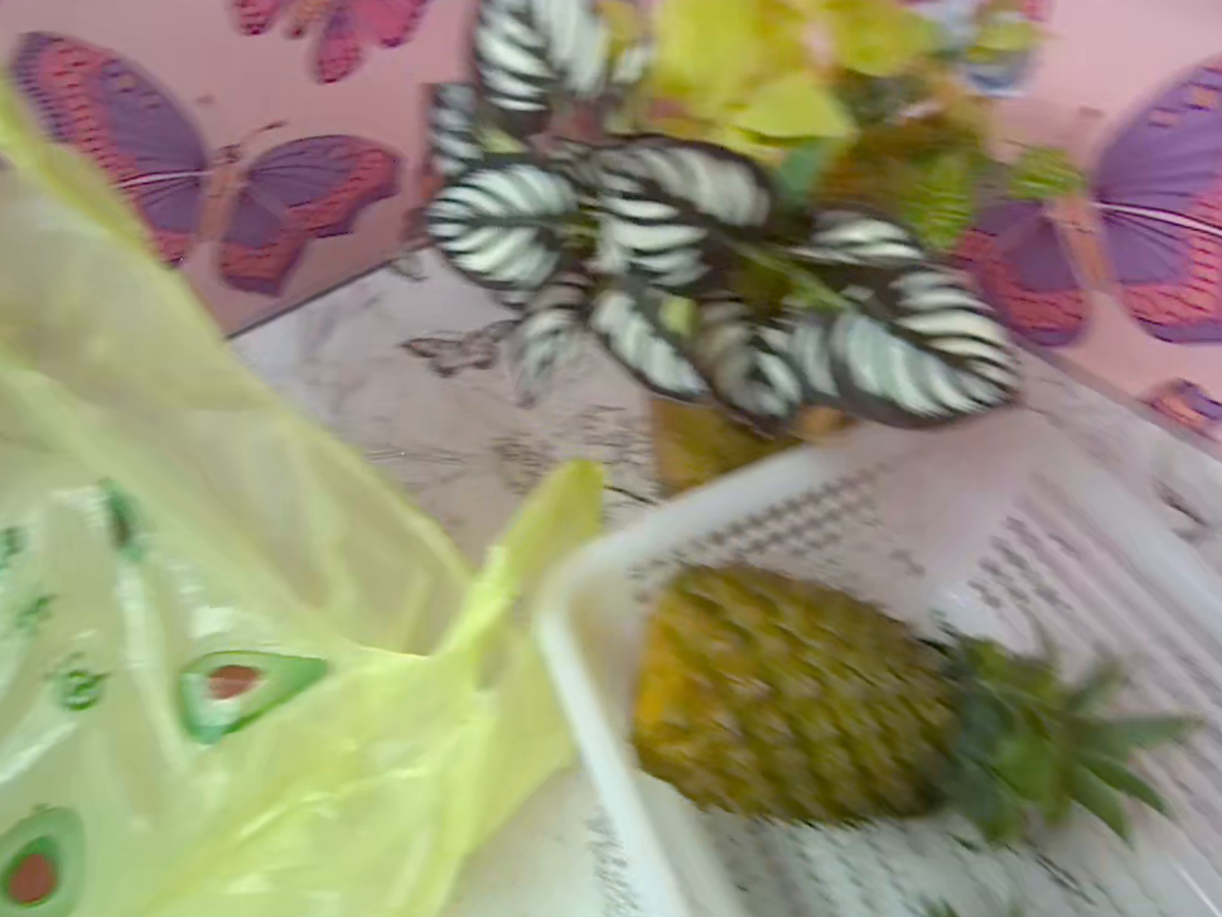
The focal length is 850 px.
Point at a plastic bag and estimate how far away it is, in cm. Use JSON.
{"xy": [159, 706], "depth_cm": 35.4}
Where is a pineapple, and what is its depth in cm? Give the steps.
Location: (824, 718)
Edges: (642, 663), (1160, 801)
Size in pixels = √((1160 − 642)² + (801 − 663)²) = 536 px
Physical size ≈ 22.3 cm
Depth = focal length × physical size ÷ size in pixels = 850 × 22.3 ÷ 536 = 35.4 cm
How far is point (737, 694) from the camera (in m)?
0.329
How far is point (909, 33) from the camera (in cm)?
37.9
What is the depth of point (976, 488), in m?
0.433
